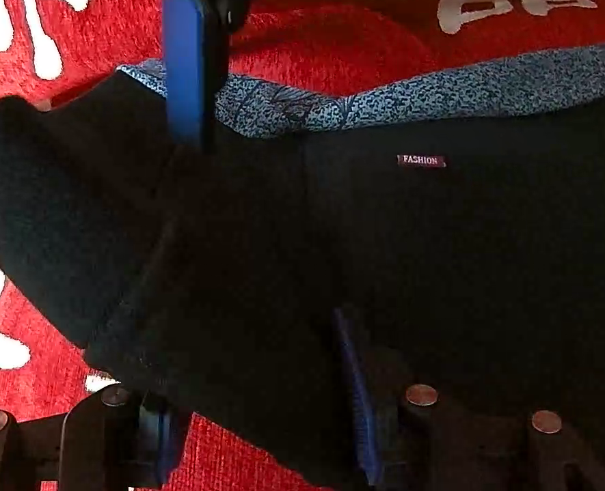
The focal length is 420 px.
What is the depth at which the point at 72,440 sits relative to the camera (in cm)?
6.4

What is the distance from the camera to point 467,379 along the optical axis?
0.385 ft

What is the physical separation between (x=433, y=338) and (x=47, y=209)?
0.11 meters

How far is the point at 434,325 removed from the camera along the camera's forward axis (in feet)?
0.42

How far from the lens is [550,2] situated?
25.3 cm

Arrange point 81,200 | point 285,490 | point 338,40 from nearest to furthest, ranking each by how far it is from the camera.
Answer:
1. point 81,200
2. point 285,490
3. point 338,40

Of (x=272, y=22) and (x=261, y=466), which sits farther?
(x=272, y=22)

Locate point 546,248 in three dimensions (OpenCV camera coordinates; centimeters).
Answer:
(8.7, 0.3, 13.3)

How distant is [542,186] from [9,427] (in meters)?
0.18

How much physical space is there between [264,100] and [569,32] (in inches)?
9.71

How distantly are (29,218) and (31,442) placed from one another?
48 mm

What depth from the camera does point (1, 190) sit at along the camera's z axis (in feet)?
0.20

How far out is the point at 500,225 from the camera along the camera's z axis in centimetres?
14.0

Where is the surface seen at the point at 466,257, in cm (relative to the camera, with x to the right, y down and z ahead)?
(5.7, 0.5, 13.8)

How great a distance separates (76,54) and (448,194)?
29.0cm

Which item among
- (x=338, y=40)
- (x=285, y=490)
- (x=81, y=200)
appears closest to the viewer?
(x=81, y=200)

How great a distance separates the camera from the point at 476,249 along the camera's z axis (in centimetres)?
13.8

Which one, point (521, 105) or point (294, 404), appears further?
point (521, 105)

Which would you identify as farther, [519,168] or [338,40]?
[338,40]

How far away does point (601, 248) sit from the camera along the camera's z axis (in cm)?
12.7

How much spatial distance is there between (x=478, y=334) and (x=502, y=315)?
0.01m

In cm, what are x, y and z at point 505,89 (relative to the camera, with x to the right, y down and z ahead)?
(8.6, -6.2, 15.2)

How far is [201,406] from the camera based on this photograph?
0.08 meters
